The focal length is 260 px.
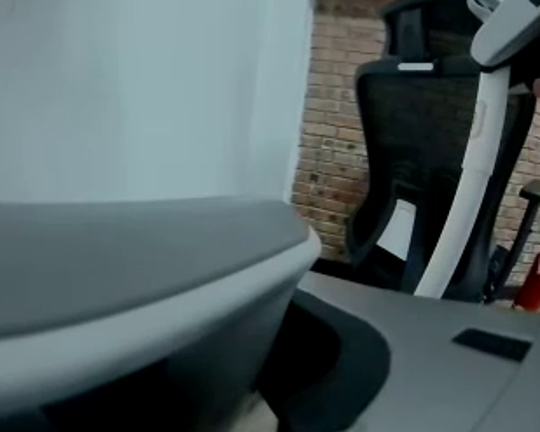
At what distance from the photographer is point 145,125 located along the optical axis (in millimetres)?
313

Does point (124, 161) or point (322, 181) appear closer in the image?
point (124, 161)

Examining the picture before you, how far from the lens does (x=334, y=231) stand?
1.421 meters

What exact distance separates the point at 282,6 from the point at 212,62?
655 mm

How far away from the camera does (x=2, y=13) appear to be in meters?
0.081

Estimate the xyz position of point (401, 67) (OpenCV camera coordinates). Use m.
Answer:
(0.346, -0.341, 0.580)

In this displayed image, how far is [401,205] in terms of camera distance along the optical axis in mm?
753

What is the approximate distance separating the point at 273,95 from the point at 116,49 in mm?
869

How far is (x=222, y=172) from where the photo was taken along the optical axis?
754 mm

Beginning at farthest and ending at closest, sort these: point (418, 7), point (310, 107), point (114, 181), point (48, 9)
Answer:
point (310, 107) > point (418, 7) > point (114, 181) > point (48, 9)

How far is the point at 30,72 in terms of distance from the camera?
12.6cm

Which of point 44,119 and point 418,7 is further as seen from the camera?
point 418,7

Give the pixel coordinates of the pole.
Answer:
[477, 158]

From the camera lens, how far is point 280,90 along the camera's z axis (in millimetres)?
989

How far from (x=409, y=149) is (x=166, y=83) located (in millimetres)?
693

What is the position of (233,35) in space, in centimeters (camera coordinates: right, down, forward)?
(-7.4, -44.1, 54.7)

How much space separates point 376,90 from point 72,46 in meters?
0.789

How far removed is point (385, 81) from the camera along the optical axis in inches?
26.57
